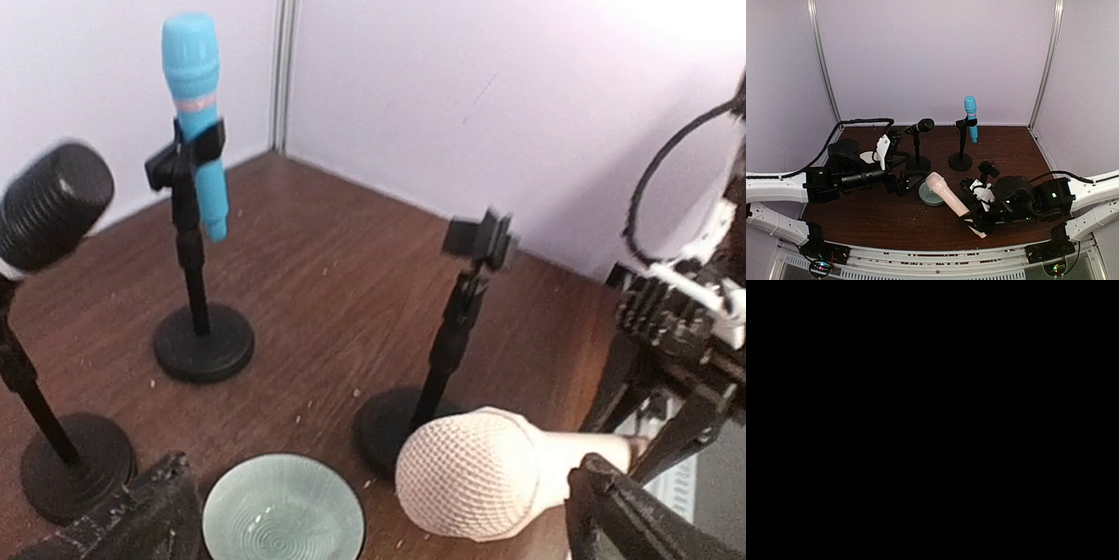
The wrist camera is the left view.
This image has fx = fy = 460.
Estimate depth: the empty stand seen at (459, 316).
0.304 m
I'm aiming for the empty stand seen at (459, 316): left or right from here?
right
